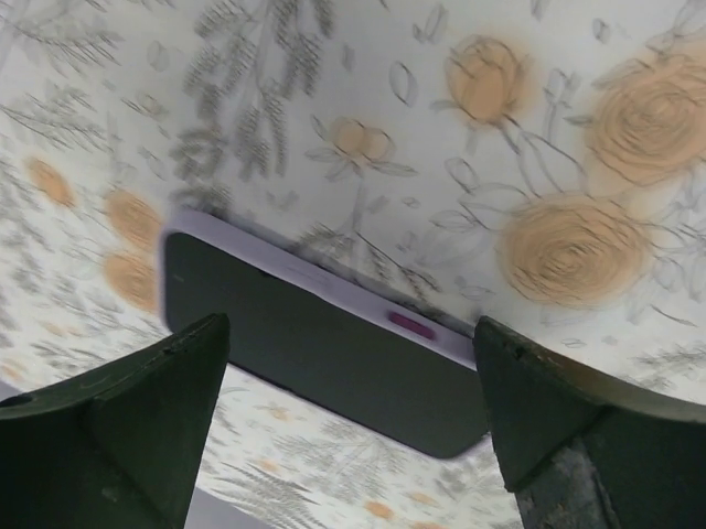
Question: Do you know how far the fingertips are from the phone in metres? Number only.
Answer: 0.022

